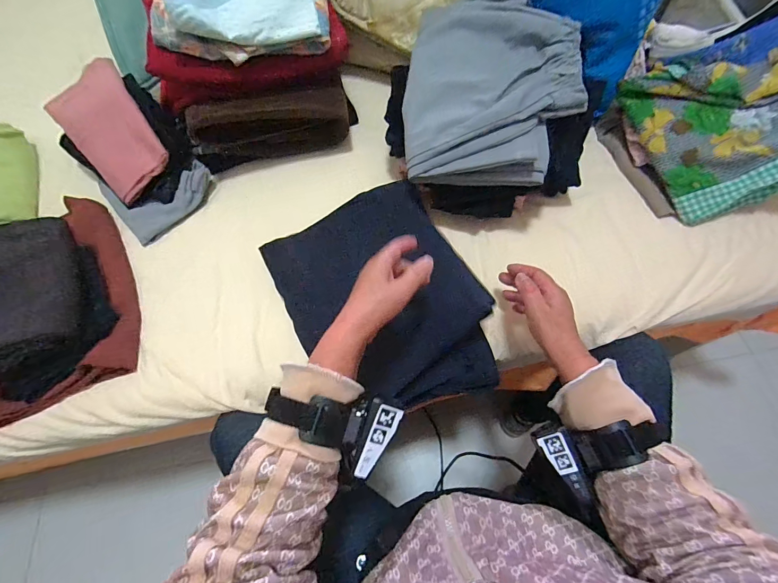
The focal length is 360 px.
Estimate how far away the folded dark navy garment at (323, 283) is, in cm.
49.4
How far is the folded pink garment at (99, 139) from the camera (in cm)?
55.7
